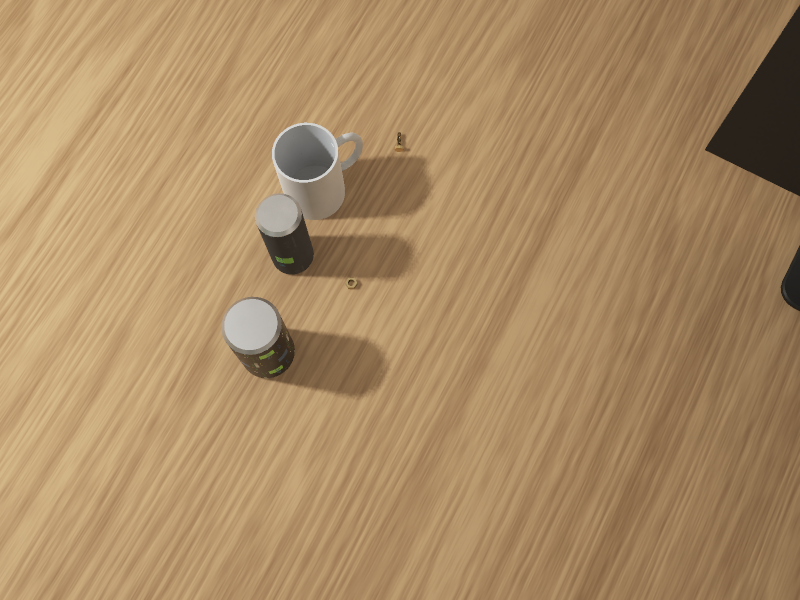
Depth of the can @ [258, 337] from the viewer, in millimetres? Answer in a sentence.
The can @ [258, 337] appears at a camera distance of 971 mm.
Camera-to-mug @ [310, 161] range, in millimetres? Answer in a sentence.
As far as I can tell, the mug @ [310, 161] is 1152 mm from the camera.
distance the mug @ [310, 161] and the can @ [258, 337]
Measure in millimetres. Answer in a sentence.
The distance from the mug @ [310, 161] to the can @ [258, 337] is 286 mm.
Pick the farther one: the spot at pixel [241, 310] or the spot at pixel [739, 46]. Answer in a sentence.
Out of the spot at pixel [241, 310] and the spot at pixel [739, 46], the one further from the camera is the spot at pixel [739, 46].
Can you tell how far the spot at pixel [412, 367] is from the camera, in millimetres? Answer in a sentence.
Measured from the camera, the spot at pixel [412, 367] is 1084 mm away.
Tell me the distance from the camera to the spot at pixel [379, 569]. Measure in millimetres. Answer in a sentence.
Along the camera's viewing axis, the spot at pixel [379, 569] is 1012 mm out.
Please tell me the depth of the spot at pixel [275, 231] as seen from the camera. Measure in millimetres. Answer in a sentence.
As far as I can tell, the spot at pixel [275, 231] is 996 mm from the camera.
